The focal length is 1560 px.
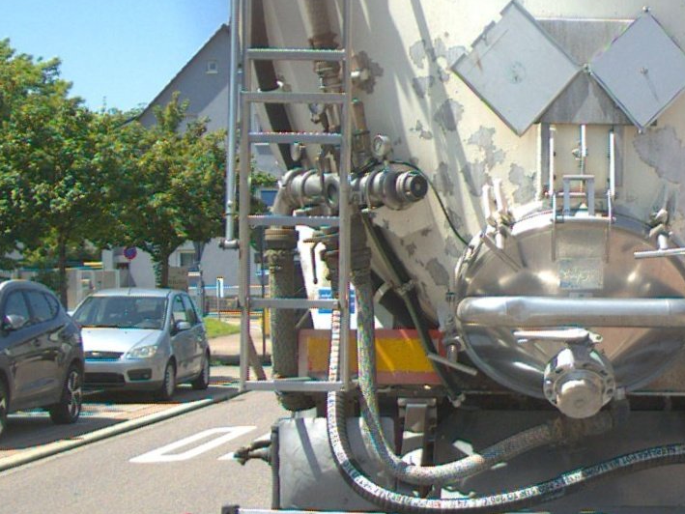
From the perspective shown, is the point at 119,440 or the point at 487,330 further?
the point at 119,440

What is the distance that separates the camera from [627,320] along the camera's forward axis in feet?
15.7

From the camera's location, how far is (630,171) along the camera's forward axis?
16.5ft

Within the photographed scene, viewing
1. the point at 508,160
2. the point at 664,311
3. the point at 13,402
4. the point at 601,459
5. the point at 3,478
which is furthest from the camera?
the point at 13,402

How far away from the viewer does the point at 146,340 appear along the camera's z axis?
23235 mm

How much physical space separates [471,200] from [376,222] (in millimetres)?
349

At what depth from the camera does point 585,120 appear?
5.05m

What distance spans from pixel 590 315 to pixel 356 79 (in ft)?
3.68

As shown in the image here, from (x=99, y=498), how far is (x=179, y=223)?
21200 millimetres

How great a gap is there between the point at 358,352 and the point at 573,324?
0.94m

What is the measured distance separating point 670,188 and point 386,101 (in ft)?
3.39

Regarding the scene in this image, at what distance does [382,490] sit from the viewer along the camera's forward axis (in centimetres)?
514

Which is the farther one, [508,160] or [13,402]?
[13,402]

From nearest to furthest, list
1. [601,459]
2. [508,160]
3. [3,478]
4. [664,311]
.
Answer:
[664,311] → [508,160] → [601,459] → [3,478]

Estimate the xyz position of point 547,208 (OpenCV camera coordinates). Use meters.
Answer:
(0.67, -0.15, 5.07)

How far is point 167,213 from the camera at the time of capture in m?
33.9

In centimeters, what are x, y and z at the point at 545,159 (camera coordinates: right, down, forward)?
(67, -31, 513)

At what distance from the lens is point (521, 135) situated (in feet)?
16.9

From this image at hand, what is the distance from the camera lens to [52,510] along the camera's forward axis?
1196 cm

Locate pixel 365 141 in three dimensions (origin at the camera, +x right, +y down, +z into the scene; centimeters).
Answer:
(8, -37, 530)

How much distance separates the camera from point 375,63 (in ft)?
17.7

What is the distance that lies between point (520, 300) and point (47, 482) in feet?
32.0

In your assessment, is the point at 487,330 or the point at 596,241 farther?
the point at 487,330
